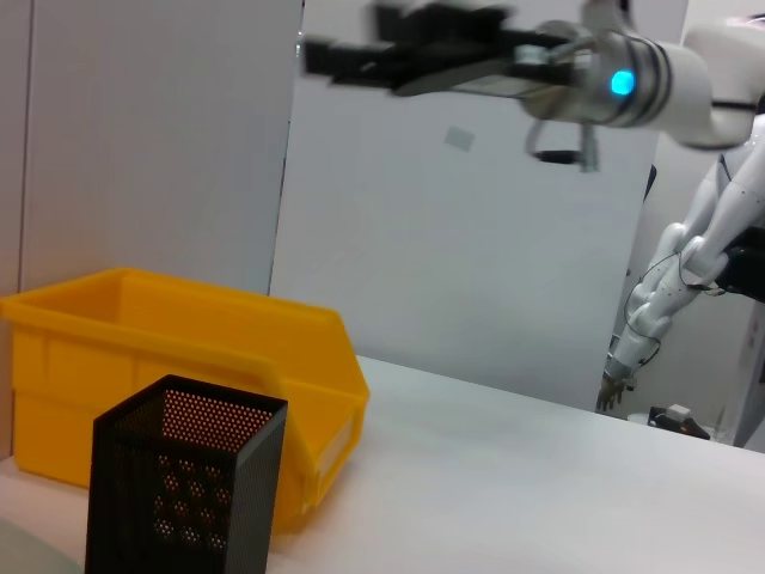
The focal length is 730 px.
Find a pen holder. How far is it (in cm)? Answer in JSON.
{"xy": [185, 490], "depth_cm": 33.3}
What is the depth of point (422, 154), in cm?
80.2
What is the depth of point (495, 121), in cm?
78.0
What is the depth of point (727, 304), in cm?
234.9
